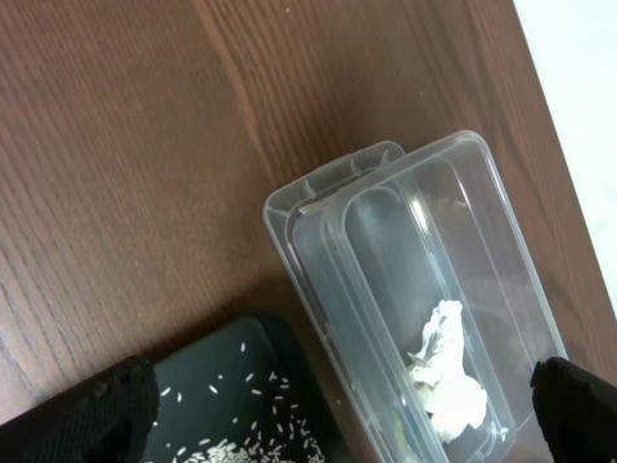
Question: Depth estimate for the paper seen at (451, 373), please. I need it in inches.
Answer: That's 13.5 inches.

Question: What depth would a depth sensor at the camera report for the surface at (420, 437)? I need it in inches.
Answer: Looks like 10.9 inches.

Question: Which one is more distant from the lens: the surface at (405, 121) or the surface at (54, 71)?
Answer: The surface at (405, 121) sits farther back.

